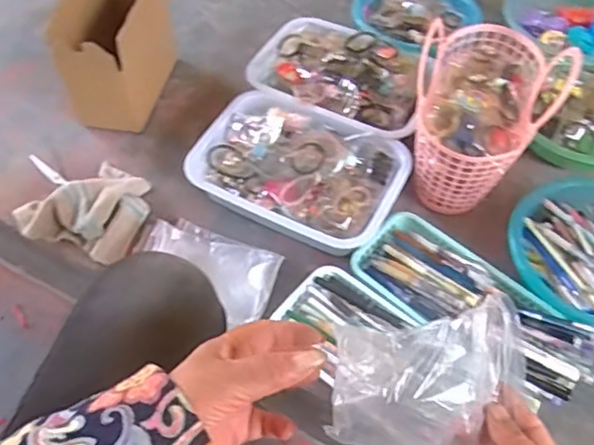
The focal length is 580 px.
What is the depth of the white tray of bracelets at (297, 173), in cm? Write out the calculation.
Opposite edges: (203, 134), (390, 211)
Actual span ≈ 29.6 cm
Span in pixels = √((390 − 203)² + (211 − 134)²) = 202 px
Depth = focal length × actual span / span in pixels = 580 × 29.6 / 202 = 85.0 cm
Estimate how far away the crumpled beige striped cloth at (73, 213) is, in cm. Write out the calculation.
Opposite edges: (14, 209), (129, 249)
Actual span ≈ 17.4 cm
Span in pixels = √((129 − 14)² + (249 − 209)²) = 122 px
Depth = focal length × actual span / span in pixels = 580 × 17.4 / 122 = 82.7 cm
